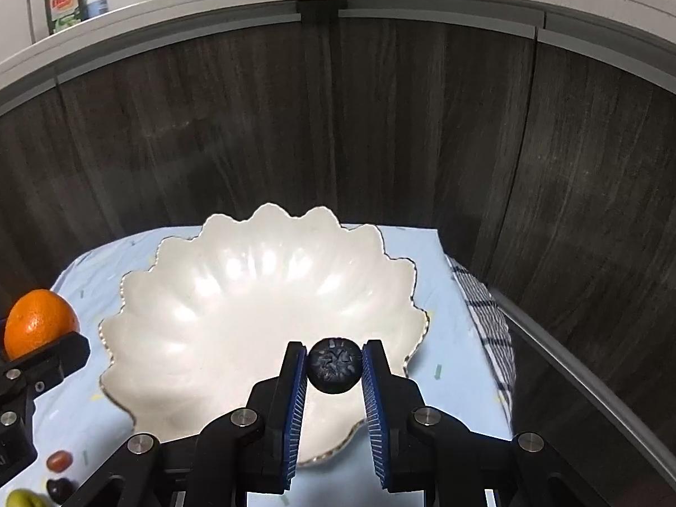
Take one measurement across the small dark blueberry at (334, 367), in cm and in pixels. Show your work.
Real size ≈ 2.0 cm
Endpoints: (334, 337), (334, 394)
Size in the image = 394 - 337 = 57 px
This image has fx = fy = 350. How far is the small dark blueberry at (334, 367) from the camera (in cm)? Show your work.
Depth = focal length · real size / size in the image = 350 · 2.0 / 57 = 12.3 cm
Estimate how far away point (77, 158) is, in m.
0.41
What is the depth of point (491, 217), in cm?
38.4
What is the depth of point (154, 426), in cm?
21.4
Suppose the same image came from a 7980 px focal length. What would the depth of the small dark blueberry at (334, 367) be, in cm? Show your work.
Depth = focal length · real size / size in the image = 7980 · 2.0 / 57 = 280.0 cm
